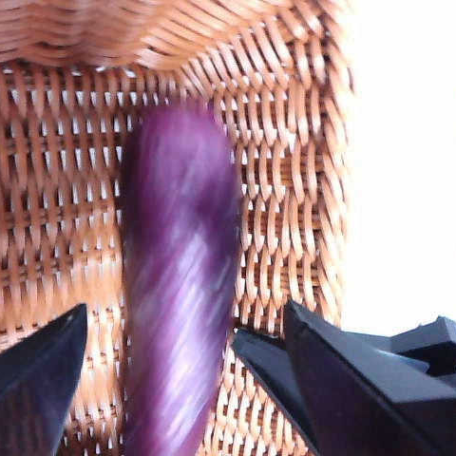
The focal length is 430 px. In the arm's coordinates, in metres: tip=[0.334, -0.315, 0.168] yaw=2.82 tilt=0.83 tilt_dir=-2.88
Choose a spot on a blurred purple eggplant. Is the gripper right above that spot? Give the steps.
Blurred purple eggplant: pixel (180, 284)
Going straight down, the gripper lands at: (186, 315)
Error right in the image ≈ 0.017 m
Error up in the image ≈ 0.008 m
Image right, in the arm's axes = (cos(yaw), sin(yaw)) = (cos(2.82), sin(2.82)) = (-0.949, 0.316)
Image up, in the arm's axes = (-sin(yaw), cos(yaw)) = (-0.316, -0.949)
Move = error right × image right + error up × image up = 0.017 × (-0.949, 0.316) + 0.008 × (-0.316, -0.949) = (-0.019, -0.002) m
Goal = tip + move = (0.334, -0.315) + (-0.019, -0.002) = (0.315, -0.317) m
Length of the move = √((-0.019)² + (-0.002)²) = 0.019 m
Lined up (within 0.02 m)? 0.019 < 0.02, so yes
